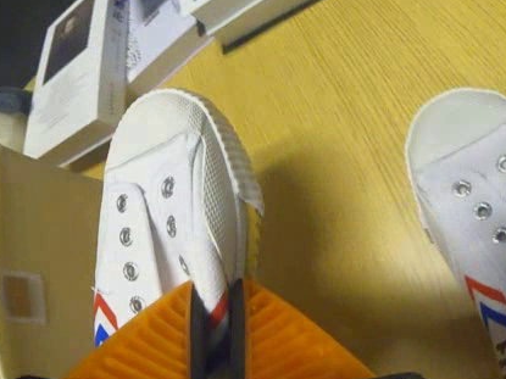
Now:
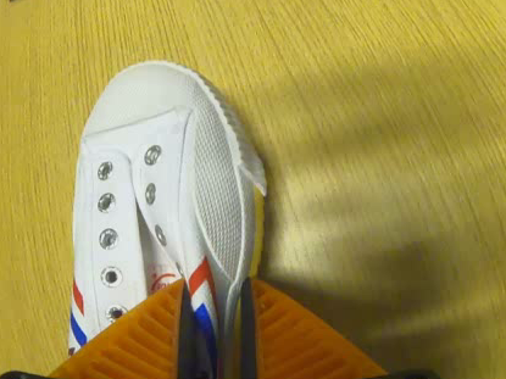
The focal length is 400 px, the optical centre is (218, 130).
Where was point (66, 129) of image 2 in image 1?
[358, 165]
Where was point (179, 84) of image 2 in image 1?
[504, 101]
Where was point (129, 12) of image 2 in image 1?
[379, 45]
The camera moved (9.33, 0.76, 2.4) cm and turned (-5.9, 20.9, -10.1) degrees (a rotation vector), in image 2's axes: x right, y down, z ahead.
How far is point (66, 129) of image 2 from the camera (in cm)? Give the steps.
Same point in image 1: (358, 165)
Lens distortion: too large to triangulate
Estimated depth: about 25.3 cm
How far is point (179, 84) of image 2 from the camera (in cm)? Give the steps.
Same point in image 1: (504, 101)
Lens distortion: too large to triangulate
Estimated depth: about 17.4 cm
